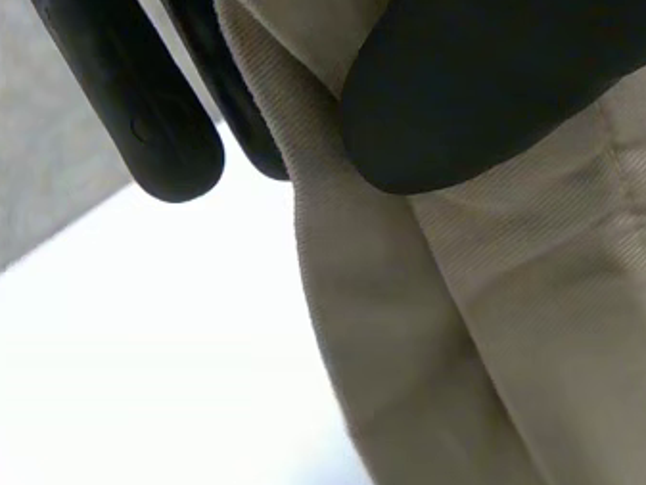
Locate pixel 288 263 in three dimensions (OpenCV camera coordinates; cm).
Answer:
(-2.1, 1.3, 47.5)

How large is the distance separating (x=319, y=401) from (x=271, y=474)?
0.040 meters

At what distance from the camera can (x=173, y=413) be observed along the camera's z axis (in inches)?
15.88

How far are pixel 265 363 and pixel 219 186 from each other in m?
0.282

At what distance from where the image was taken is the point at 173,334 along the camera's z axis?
474 millimetres

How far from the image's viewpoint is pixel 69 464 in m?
0.412

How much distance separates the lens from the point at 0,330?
2.073ft

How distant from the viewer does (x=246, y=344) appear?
42.2cm

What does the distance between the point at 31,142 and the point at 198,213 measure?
0.588 ft

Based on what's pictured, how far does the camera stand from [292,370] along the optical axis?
38.1 cm

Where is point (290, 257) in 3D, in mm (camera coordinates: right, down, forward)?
(-20, 9, 478)

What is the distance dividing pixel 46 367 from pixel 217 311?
0.467 feet

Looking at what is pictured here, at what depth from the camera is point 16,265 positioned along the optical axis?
70.4cm

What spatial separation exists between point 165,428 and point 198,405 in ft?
0.064

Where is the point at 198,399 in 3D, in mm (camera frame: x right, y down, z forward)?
(-64, 81, 402)

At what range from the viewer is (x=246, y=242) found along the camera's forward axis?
529mm

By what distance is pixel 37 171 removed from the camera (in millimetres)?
690
